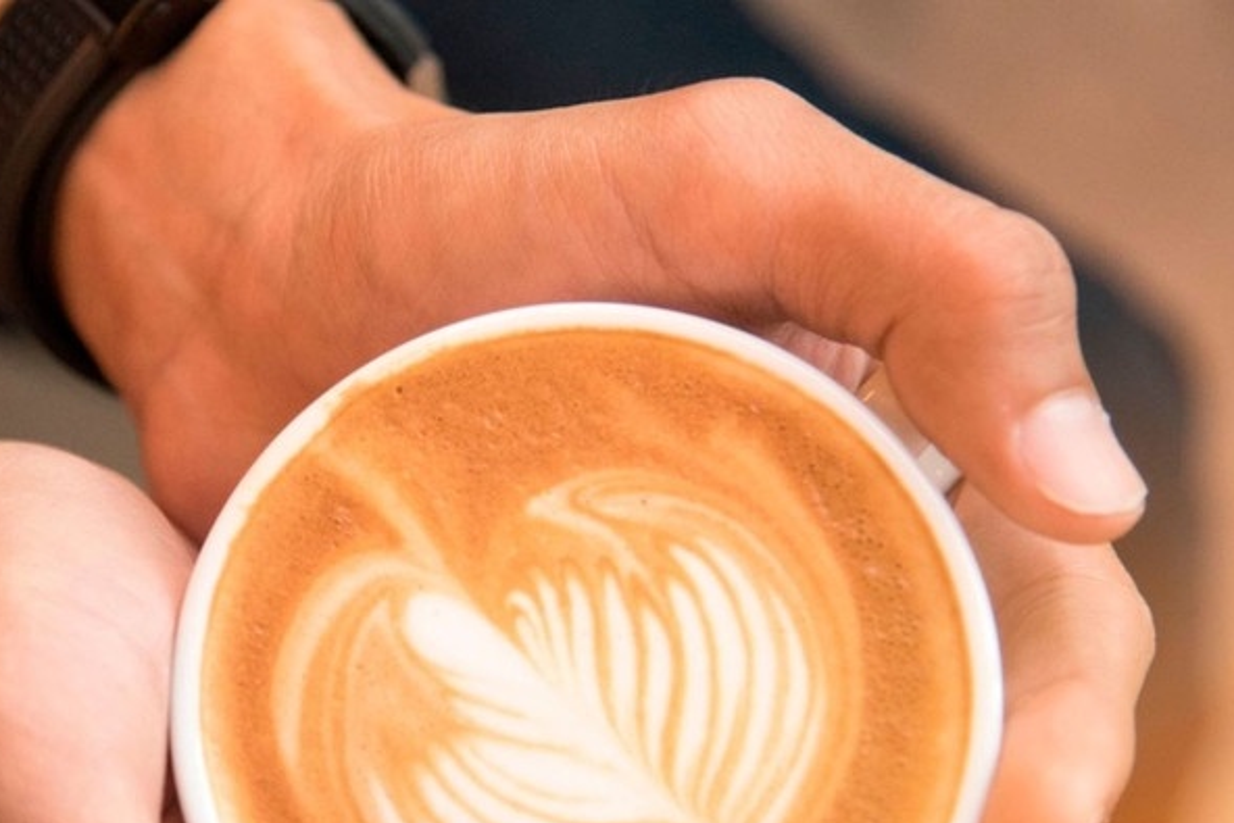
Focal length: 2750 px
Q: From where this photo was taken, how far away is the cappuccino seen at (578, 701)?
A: Maybe 33.1 centimetres.
